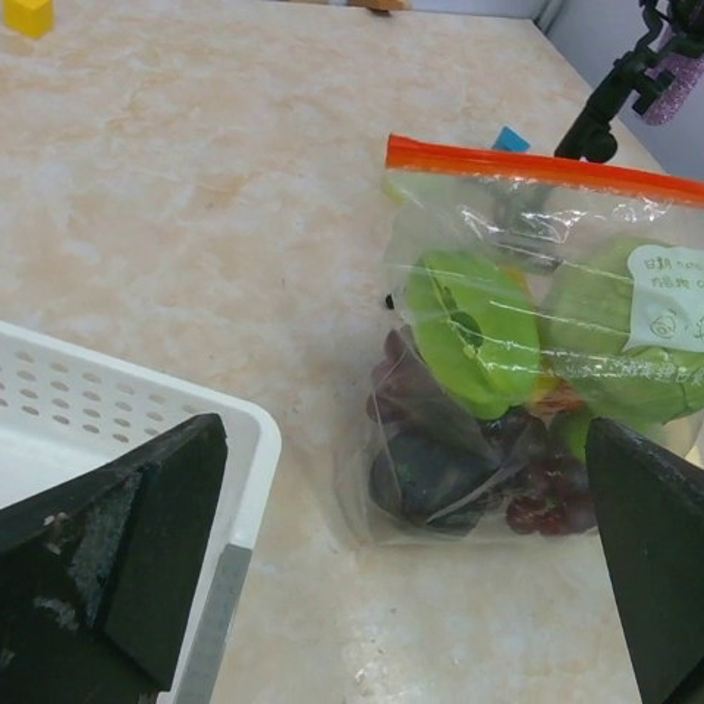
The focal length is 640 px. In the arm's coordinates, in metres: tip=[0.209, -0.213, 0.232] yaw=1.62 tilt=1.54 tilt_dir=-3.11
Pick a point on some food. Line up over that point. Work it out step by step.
Food: pixel (474, 323)
Spot straight below the gripper: (241, 646)
Offset right in the picture ≈ 0.060 m
Offset up in the picture ≈ 0.106 m
Picture right, in the arm's axes = (cos(yaw), sin(yaw)) = (cos(1.62), sin(1.62)) = (-0.049, 0.999)
Picture up, in the arm's axes = (-sin(yaw), cos(yaw)) = (-0.999, -0.049)
Move = offset right * picture right + offset up * picture up = 0.060 * (-0.049, 0.999) + 0.106 * (-0.999, -0.049) = (-0.109, 0.055) m
Target = tip + move = (0.209, -0.213) + (-0.109, 0.055) = (0.100, -0.158) m
Length of the move = sqrt((-0.109)^2 + 0.055^2) = 0.122 m
Lined up before moving (within 0.02 m)? 0.122 >= 0.02, so no
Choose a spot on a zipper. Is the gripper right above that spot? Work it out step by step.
Zipper: pixel (414, 154)
Spot straight below the gripper: (241, 646)
Offset right in the picture ≈ 0.019 m
Offset up in the picture ≈ 0.166 m
Picture right, in the arm's axes = (cos(yaw), sin(yaw)) = (cos(1.62), sin(1.62)) = (-0.049, 0.999)
Picture up, in the arm's axes = (-sin(yaw), cos(yaw)) = (-0.999, -0.049)
Move = offset right * picture right + offset up * picture up = 0.019 * (-0.049, 0.999) + 0.166 * (-0.999, -0.049) = (-0.167, 0.011) m
Target = tip + move = (0.209, -0.213) + (-0.167, 0.011) = (0.042, -0.202) m
Length of the move = sqrt((-0.167)^2 + 0.011^2) = 0.167 m
Lined up (within 0.02 m)? 0.167 >= 0.02, so no
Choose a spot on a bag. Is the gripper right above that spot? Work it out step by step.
Bag: pixel (583, 272)
Spot straight below the gripper: (241, 646)
Offset right in the picture ≈ 0.102 m
Offset up in the picture ≈ 0.127 m
Picture right, in the arm's axes = (cos(yaw), sin(yaw)) = (cos(1.62), sin(1.62)) = (-0.049, 0.999)
Picture up, in the arm's axes = (-sin(yaw), cos(yaw)) = (-0.999, -0.049)
Move = offset right * picture right + offset up * picture up = 0.102 * (-0.049, 0.999) + 0.127 * (-0.999, -0.049) = (-0.132, 0.096) m
Target = tip + move = (0.209, -0.213) + (-0.132, 0.096) = (0.077, -0.117) m
Length of the move = sqrt((-0.132)^2 + 0.096^2) = 0.163 m
Lined up (within 0.02 m)? 0.163 >= 0.02, so no
